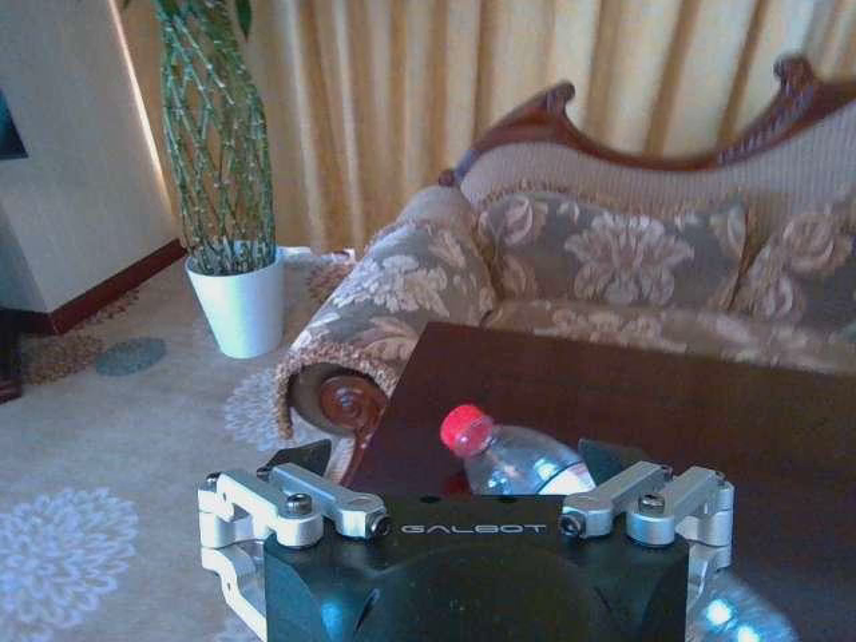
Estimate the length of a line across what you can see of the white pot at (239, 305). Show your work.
Physical span ≈ 27.5 cm
Edges: (203, 310), (284, 300)
Apparent span = √((284 − 203)² + (310 − 300)²) = 82 px
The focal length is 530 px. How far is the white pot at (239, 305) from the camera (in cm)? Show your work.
Distance from the camera = focal length × physical span / apparent span = 530 × 27.5 / 82 = 177.7 cm
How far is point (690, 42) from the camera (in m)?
1.741
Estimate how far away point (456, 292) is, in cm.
115.8
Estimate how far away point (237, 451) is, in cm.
147.9
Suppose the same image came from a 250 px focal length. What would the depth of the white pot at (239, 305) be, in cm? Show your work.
Distance from the camera = focal length × physical span / apparent span = 250 × 27.5 / 82 = 83.8 cm
